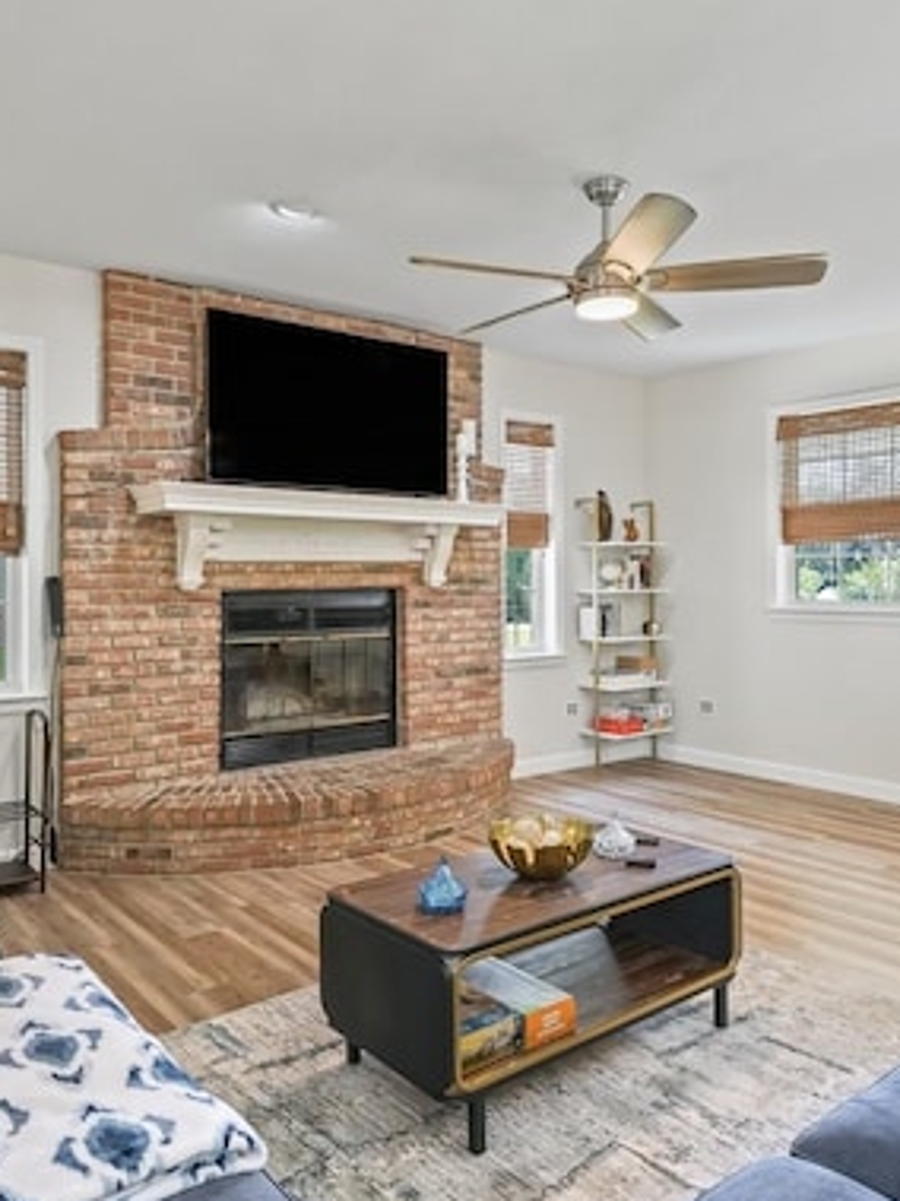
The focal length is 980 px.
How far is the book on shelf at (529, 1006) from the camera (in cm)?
239.5
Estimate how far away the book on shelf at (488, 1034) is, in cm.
227.1
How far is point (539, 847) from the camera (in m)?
2.604
